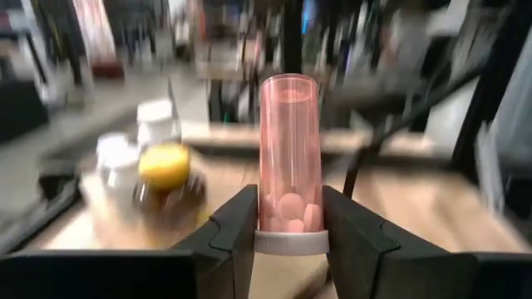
1. how long is the small pink-orange bottle actually, not in the image
About 6.6 cm
2. From this photo, how wide is the small pink-orange bottle?
About 2.2 cm
3. How far off is the small pink-orange bottle from whoever took this picture?
About 9.5 cm
